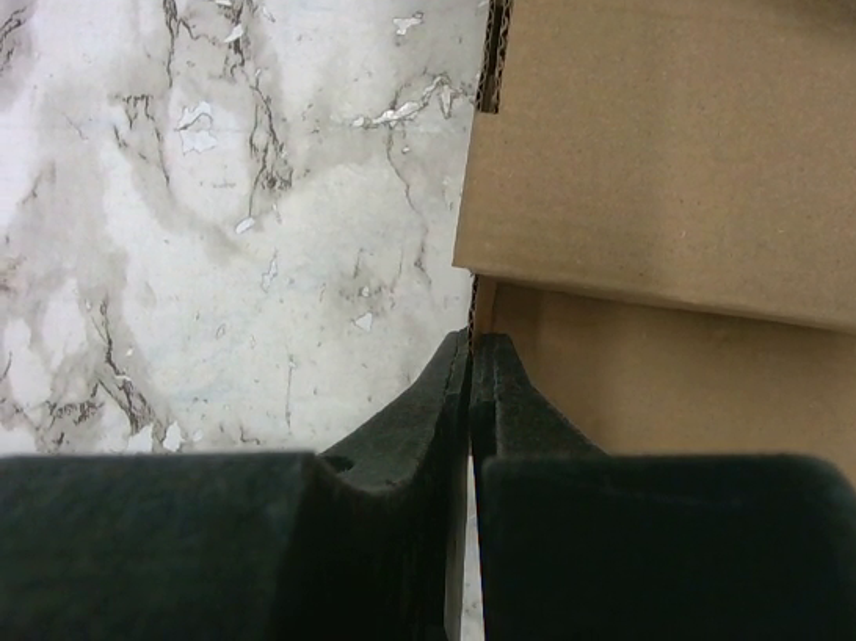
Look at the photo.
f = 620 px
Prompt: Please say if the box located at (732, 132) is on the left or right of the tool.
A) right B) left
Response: A

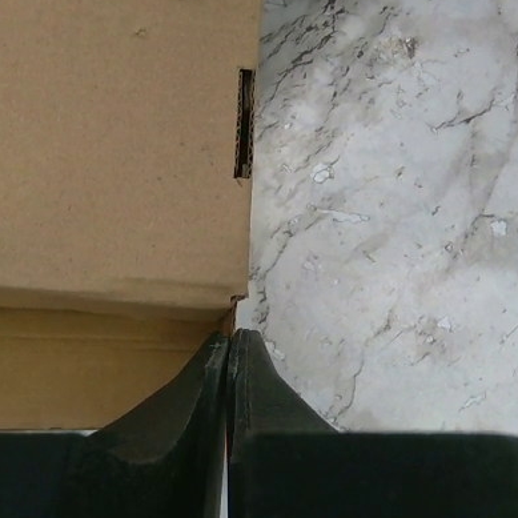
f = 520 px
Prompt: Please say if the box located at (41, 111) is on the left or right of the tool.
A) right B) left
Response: B

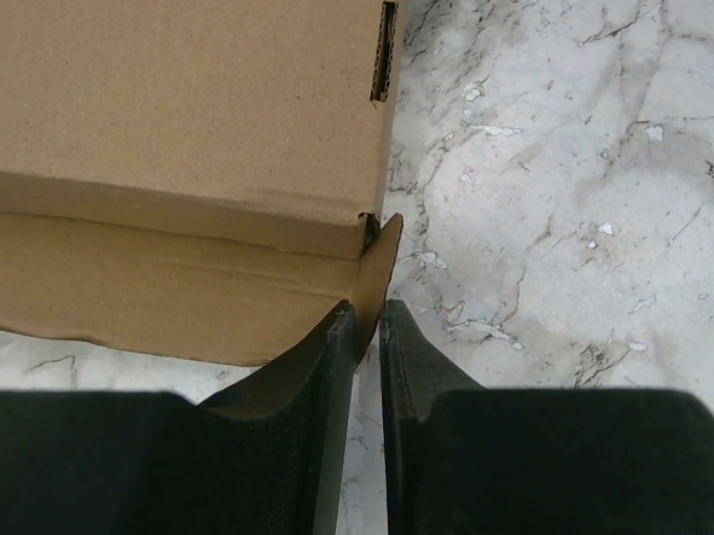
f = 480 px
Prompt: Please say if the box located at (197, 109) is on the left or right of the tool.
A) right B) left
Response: B

